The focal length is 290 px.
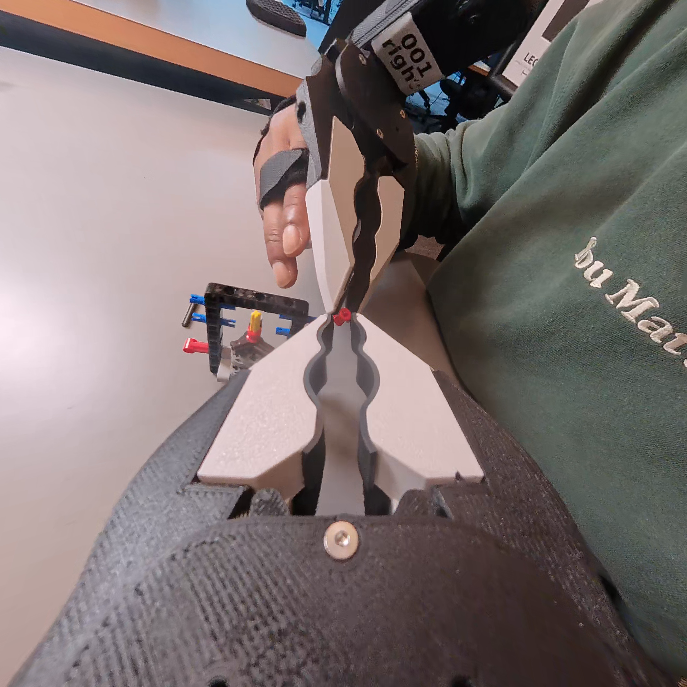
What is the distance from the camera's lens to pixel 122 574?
49 millimetres

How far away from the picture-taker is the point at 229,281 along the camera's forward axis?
273mm

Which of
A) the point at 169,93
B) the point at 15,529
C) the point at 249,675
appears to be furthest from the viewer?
the point at 169,93

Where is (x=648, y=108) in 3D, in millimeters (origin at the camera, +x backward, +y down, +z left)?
(-192, -156, -203)

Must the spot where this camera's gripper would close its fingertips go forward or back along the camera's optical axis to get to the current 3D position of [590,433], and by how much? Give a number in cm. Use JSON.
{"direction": "forward", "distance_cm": 4.2}

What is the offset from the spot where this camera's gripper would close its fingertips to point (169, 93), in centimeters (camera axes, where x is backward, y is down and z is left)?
(-28.6, -36.6, 26.5)

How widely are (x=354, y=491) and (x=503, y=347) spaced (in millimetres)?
172

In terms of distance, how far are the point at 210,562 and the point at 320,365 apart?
64 mm

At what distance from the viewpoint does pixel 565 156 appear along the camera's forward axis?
227 mm

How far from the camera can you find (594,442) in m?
0.19

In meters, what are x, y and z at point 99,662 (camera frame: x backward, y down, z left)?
(-0.038, 0.042, 0.032)

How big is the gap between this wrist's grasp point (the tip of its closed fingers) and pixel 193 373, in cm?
13.1

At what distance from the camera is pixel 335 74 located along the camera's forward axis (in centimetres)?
15.8

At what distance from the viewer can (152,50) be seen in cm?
40.9

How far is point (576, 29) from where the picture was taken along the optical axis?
0.813ft

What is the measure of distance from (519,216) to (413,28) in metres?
0.16

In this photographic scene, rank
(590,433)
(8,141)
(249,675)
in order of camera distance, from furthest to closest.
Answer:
1. (8,141)
2. (590,433)
3. (249,675)

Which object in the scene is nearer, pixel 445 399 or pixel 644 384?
pixel 445 399

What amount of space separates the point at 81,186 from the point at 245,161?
0.647ft

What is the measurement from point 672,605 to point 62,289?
1.429ft

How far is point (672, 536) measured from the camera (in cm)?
15.6

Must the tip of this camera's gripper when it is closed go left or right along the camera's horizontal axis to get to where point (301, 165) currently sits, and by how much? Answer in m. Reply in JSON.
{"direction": "left", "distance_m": 0.023}

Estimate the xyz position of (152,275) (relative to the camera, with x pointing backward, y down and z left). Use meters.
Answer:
(-0.249, -0.059, 0.165)

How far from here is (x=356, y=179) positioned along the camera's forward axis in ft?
0.52

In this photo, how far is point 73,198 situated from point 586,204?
0.44m

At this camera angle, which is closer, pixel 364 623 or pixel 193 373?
pixel 364 623

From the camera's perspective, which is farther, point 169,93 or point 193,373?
point 169,93
